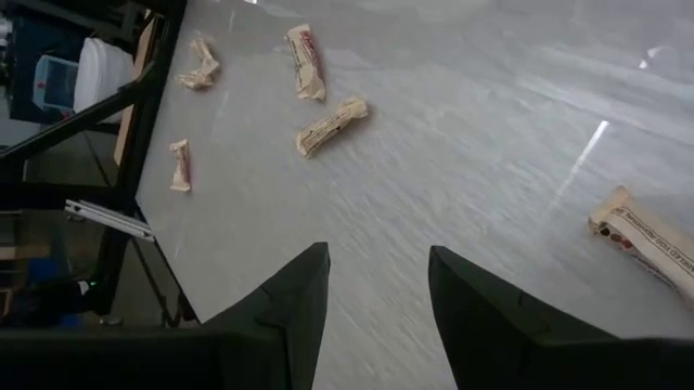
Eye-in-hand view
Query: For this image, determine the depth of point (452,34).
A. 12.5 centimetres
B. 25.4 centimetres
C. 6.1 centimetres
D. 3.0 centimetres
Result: B.
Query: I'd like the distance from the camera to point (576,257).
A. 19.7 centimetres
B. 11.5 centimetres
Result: A.
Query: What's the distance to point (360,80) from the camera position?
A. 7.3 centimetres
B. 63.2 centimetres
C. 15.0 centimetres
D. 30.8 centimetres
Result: D.
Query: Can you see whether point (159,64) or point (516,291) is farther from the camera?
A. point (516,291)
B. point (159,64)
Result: B.
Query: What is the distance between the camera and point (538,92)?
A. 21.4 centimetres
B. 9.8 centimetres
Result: A.
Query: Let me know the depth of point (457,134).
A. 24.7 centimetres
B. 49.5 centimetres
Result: A.
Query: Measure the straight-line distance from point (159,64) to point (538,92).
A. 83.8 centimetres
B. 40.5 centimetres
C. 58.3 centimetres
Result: C.
